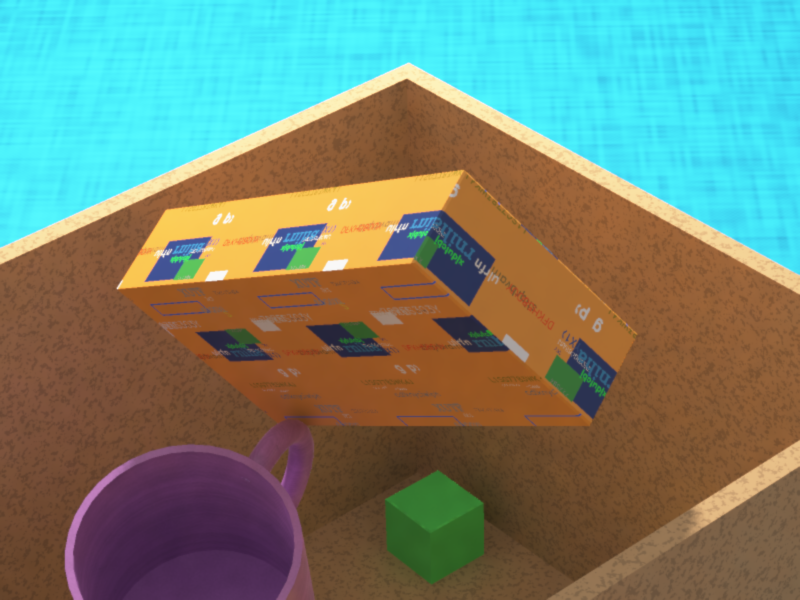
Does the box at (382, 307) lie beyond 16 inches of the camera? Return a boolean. True
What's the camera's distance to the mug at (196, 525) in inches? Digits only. 38.4
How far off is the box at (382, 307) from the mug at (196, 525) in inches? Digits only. 7.3
